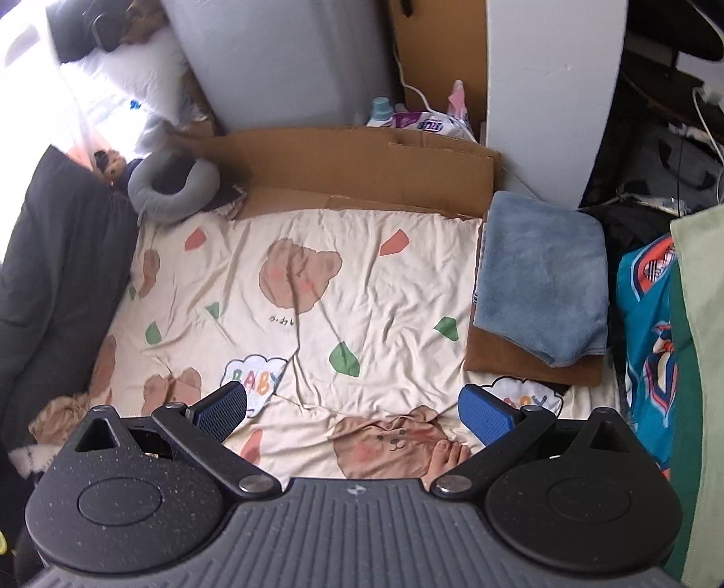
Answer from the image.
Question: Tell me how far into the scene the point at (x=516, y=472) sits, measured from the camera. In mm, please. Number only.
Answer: 56

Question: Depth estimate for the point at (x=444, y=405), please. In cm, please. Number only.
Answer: 57.2

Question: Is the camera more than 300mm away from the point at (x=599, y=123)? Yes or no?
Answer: Yes.

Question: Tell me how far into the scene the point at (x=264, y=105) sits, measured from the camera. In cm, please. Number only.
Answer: 73.0

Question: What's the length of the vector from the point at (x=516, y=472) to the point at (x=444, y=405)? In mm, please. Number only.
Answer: 547

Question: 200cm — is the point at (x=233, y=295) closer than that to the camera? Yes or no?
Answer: Yes.

